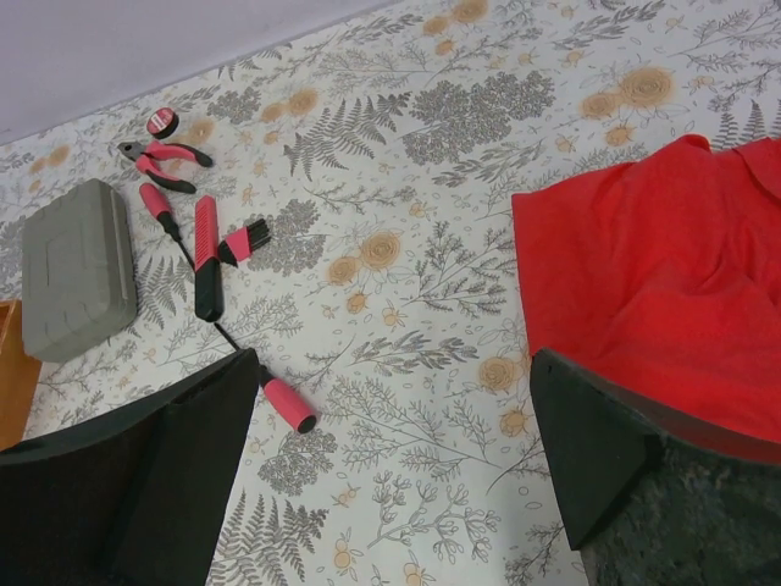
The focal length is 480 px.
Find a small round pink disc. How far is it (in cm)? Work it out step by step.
Pixel: (161, 123)
Endpoints: (151, 134), (174, 111)
Size in pixels = √((174 - 151)² + (134 - 111)²) = 33 px
True size ≈ 4.1 cm
Depth = focal length · true size / size in pixels = 480 · 4.1 / 33 = 59.6 cm
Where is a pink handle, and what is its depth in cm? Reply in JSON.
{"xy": [288, 404], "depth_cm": 40.0}
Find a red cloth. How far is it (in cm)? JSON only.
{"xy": [659, 281], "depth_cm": 33.1}
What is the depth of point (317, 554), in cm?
36.9
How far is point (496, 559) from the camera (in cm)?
32.9
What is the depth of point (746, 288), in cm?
31.8
